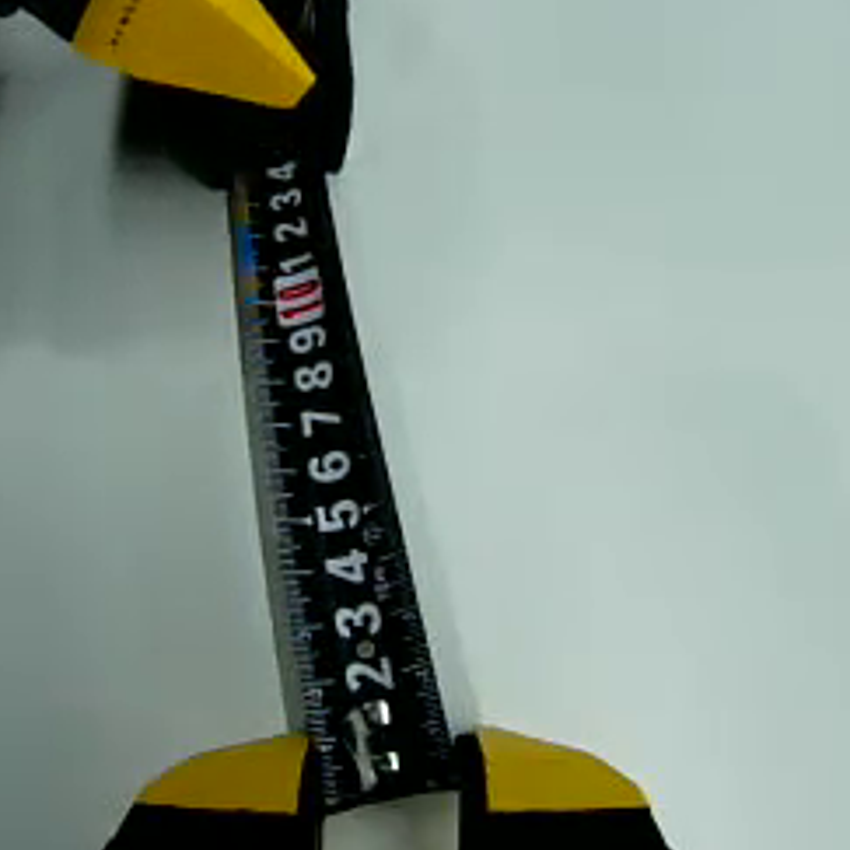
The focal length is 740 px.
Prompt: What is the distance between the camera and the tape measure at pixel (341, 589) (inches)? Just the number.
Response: 4.6

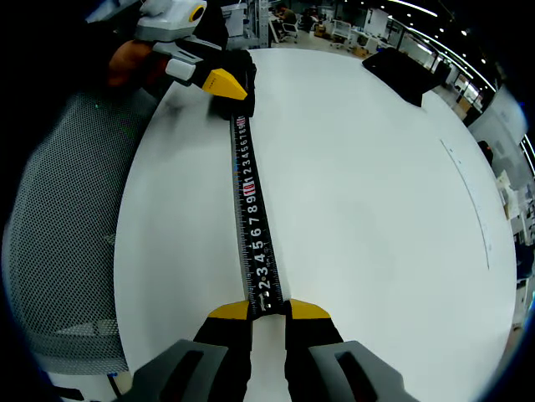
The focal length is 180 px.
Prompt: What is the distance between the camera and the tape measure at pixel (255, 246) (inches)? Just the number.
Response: 4.9

